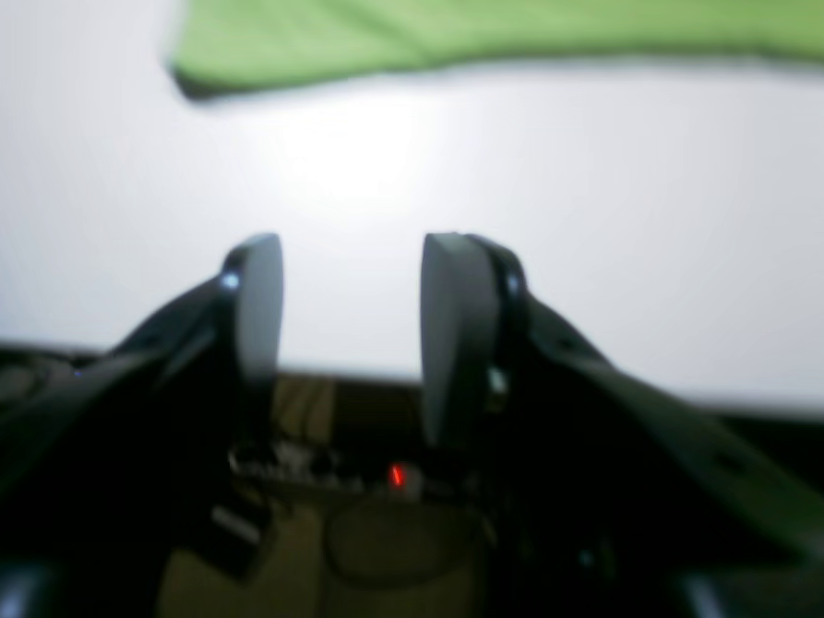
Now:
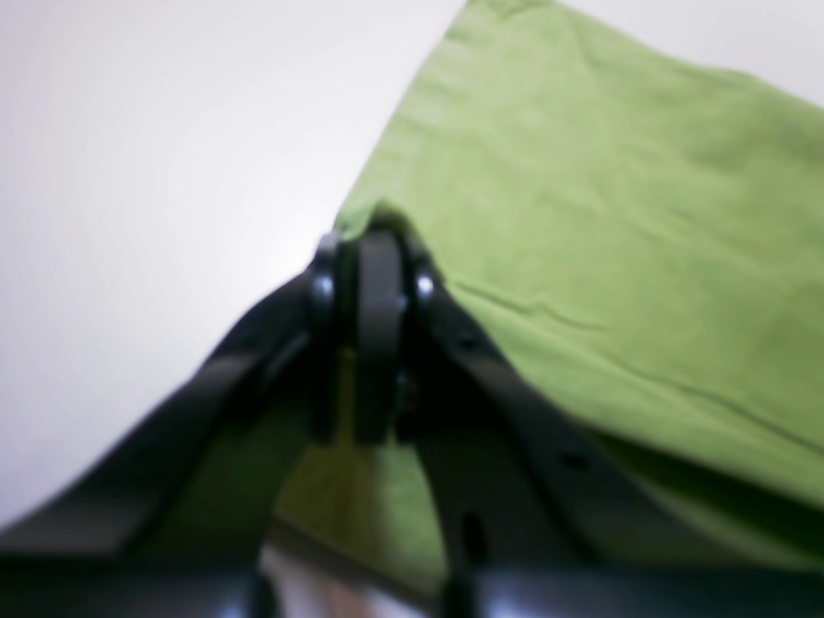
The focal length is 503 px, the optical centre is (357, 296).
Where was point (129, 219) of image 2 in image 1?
out of view
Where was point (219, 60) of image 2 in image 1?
out of view
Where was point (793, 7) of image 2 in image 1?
out of view
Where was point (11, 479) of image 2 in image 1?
out of view
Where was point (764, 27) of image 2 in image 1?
out of view
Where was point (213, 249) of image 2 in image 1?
out of view
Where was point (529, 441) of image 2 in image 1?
on the gripper
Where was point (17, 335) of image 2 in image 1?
out of view
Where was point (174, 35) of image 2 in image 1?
out of view
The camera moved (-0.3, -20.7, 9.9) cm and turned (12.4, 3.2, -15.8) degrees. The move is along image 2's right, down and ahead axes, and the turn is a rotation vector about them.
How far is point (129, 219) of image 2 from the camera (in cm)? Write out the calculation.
Match in image 1: out of view, so can't triangulate
Estimated depth ≈ 20.1 cm
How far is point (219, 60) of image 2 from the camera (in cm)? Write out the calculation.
Match in image 1: out of view, so can't triangulate
Estimated depth ≈ 24.1 cm
